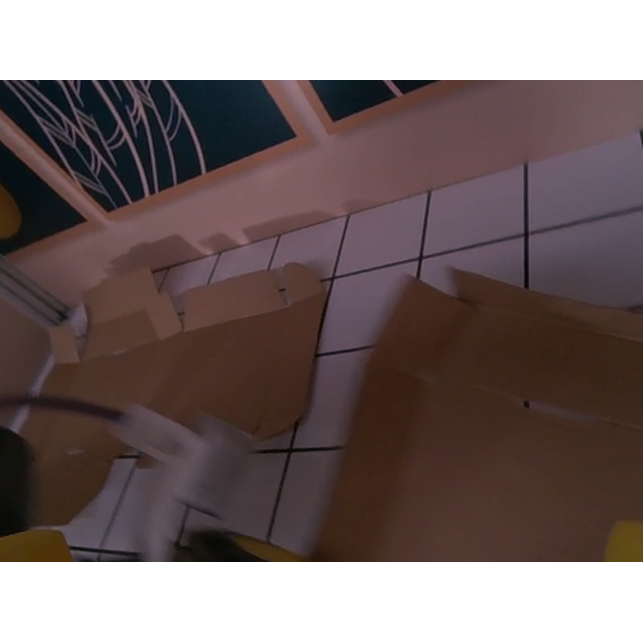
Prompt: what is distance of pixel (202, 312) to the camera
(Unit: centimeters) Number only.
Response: 64.5

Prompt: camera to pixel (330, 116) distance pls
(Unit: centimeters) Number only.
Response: 54.7

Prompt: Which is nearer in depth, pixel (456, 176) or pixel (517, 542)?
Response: pixel (517, 542)

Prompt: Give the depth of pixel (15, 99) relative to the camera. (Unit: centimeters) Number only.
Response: 61.2

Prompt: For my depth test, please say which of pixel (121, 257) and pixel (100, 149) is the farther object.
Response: pixel (121, 257)

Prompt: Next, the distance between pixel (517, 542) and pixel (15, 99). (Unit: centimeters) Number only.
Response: 66.1

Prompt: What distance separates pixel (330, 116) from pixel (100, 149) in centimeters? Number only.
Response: 28.3

